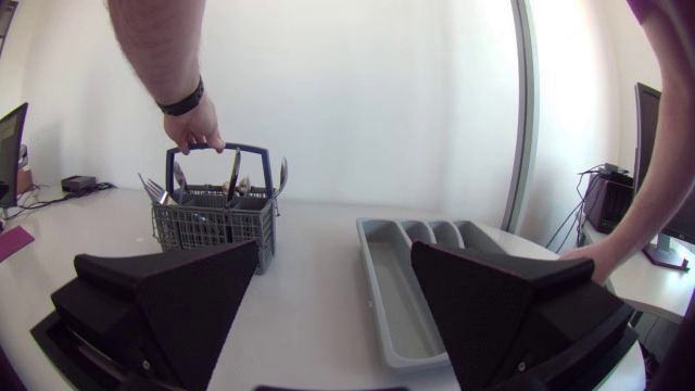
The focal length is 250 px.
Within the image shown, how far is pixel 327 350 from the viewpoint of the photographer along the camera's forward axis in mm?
246

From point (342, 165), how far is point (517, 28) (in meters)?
0.73

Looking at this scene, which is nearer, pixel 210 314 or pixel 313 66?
pixel 210 314

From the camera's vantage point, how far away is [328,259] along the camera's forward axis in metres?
0.47

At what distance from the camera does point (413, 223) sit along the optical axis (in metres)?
0.52

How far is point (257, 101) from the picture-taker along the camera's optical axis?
29.24 inches

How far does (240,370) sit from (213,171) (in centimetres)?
72.4

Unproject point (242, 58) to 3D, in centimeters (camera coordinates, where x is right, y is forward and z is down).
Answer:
(-31.6, 70.5, -41.6)

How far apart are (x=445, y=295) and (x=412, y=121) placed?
760 millimetres

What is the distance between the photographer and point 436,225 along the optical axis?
515mm

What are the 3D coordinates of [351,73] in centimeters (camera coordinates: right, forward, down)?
(4.3, 72.8, -34.7)

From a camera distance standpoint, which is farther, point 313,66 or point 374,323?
point 313,66

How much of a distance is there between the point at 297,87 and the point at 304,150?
0.20 m

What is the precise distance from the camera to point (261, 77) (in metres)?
0.72

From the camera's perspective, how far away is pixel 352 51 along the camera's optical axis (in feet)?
2.33

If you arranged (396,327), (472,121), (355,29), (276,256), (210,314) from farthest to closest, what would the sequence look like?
(472,121)
(355,29)
(276,256)
(396,327)
(210,314)

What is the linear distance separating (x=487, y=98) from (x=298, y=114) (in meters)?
0.68

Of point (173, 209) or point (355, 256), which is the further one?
point (355, 256)

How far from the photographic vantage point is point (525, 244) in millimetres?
504

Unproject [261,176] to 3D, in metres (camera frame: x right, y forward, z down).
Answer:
(-0.256, 0.801, -0.022)

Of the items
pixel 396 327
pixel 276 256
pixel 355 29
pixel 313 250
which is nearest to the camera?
pixel 396 327

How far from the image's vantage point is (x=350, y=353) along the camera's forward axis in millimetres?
242

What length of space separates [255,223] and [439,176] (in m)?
0.65
